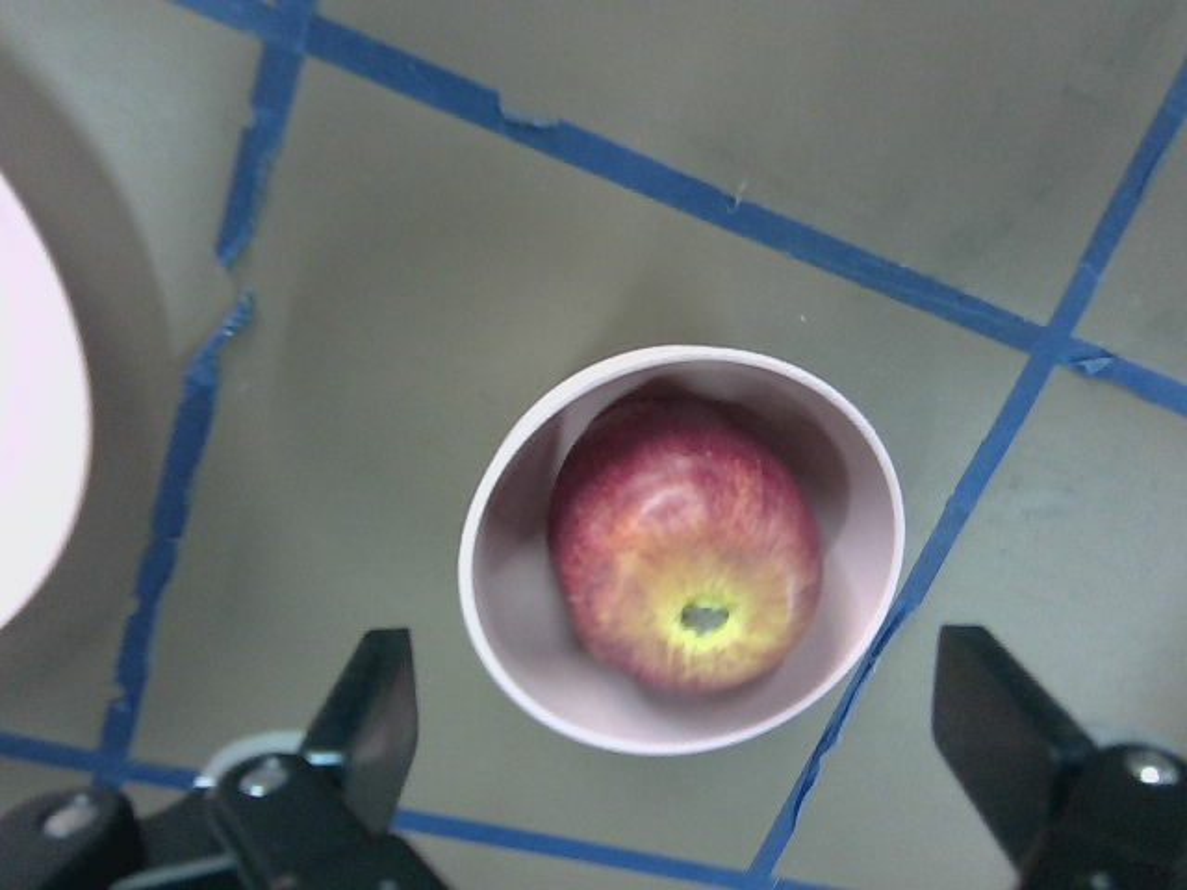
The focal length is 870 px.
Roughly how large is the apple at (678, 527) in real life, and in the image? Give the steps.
Actual size ≈ 8.3 cm
Opposite edges: (636, 394), (729, 688)
Size in the image = √((729 − 636)² + (688 − 394)²) = 308 px
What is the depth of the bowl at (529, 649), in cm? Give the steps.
Actual size ≈ 11.8 cm
Opposite edges: (460, 549), (902, 549)
Size in the image = 902 − 460 = 442 px
Depth = focal length × actual size ÷ size in the image = 870 × 11.8 ÷ 442 = 23.2 cm
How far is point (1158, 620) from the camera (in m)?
0.329
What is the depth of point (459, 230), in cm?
24.3
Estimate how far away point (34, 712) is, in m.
0.273
